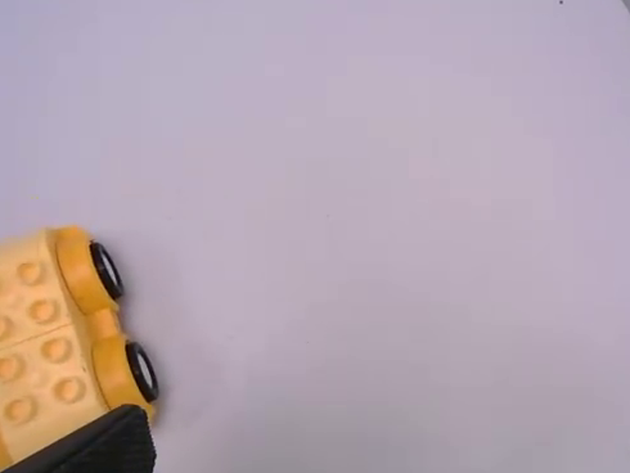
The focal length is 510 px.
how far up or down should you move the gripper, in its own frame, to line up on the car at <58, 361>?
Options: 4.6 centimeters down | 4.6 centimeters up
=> 4.6 centimeters down
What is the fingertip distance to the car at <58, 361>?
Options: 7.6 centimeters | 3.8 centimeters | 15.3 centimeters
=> 15.3 centimeters
